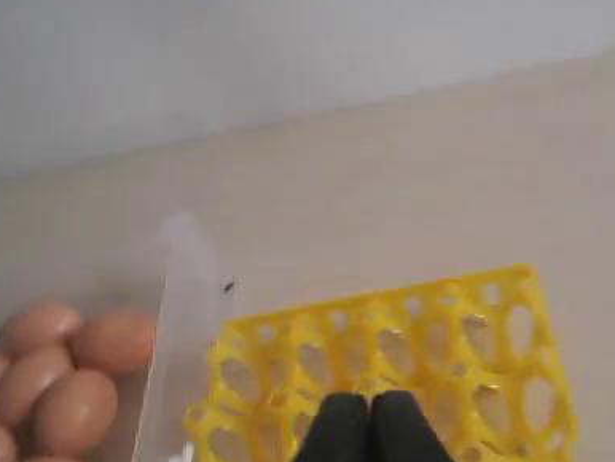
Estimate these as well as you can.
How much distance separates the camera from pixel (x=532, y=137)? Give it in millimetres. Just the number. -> 562
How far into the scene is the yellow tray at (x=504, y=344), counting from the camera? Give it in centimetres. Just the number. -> 41
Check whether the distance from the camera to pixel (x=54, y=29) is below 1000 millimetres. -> yes
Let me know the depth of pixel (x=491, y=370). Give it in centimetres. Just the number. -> 41
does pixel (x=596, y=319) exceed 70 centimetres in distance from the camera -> no
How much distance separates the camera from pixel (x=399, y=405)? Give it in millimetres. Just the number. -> 109
